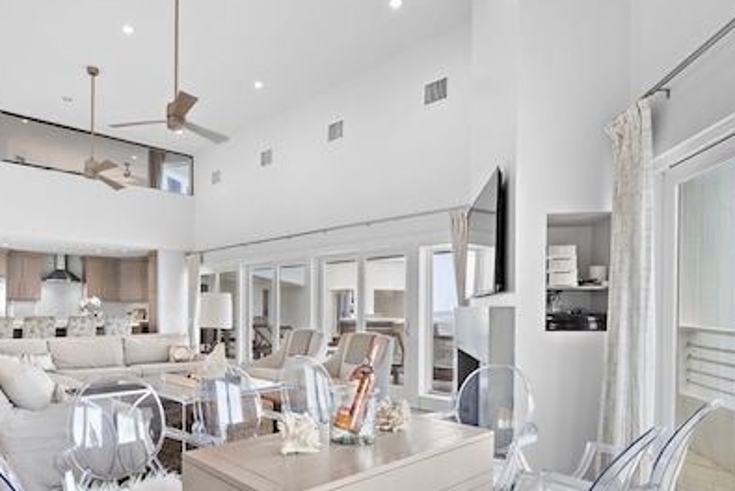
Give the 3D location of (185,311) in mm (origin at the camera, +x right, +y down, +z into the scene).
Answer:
(-3909, 1422, 9585)

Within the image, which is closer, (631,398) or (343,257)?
(631,398)

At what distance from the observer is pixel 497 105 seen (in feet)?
13.1

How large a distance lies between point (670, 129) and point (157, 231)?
843 centimetres

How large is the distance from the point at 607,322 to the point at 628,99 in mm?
1486

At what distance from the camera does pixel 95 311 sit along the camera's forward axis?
379 inches

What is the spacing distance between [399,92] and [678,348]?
4.48 meters

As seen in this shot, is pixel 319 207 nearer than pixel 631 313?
No

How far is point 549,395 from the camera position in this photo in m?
3.30

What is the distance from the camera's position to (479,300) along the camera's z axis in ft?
14.4

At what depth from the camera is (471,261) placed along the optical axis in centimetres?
499

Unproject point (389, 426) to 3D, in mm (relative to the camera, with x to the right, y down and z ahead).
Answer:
(86, 791, 2016)

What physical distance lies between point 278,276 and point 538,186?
214 inches

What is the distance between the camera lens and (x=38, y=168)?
7615mm

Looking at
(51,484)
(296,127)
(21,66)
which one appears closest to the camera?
(51,484)

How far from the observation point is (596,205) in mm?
3464

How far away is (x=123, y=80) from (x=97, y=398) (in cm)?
601

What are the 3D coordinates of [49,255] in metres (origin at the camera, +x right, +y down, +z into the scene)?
(-6.91, 0.22, 9.47)

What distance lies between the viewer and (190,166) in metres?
9.84

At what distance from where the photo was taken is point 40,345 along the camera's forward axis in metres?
5.59

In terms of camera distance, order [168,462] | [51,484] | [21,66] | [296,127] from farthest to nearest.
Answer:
[296,127] > [21,66] > [168,462] > [51,484]

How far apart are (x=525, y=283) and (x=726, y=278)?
1012 mm

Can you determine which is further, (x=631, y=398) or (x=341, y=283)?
(x=341, y=283)
